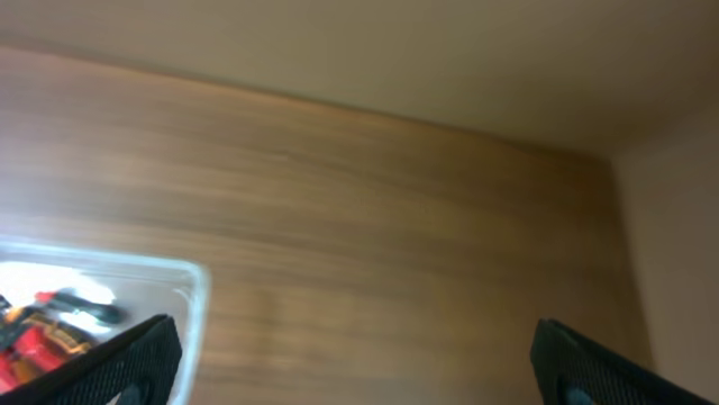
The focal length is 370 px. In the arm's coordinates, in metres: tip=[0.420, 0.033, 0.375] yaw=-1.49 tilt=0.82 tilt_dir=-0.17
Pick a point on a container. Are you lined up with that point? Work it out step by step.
Container: pixel (151, 286)
Going straight down, the gripper lands at: (275, 336)
Offset right in the image ≈ -0.150 m
Offset up in the image ≈ 0.054 m
Image right, in the arm's axes = (cos(yaw), sin(yaw)) = (cos(-1.49), sin(-1.49)) = (0.081, -0.997)
Image up, in the arm's axes = (-sin(yaw), cos(yaw)) = (0.997, 0.081)
Move = offset right × image right + offset up × image up = -0.150 × (0.081, -0.997) + 0.054 × (0.997, 0.081) = (0.042, 0.154) m
Goal = tip + move = (0.420, 0.033) + (0.042, 0.154) = (0.462, 0.187) m
Length of the move = √(0.042² + 0.154²) = 0.160 m
Lined up (within 0.02 m)? 0.160 ≥ 0.02, so no
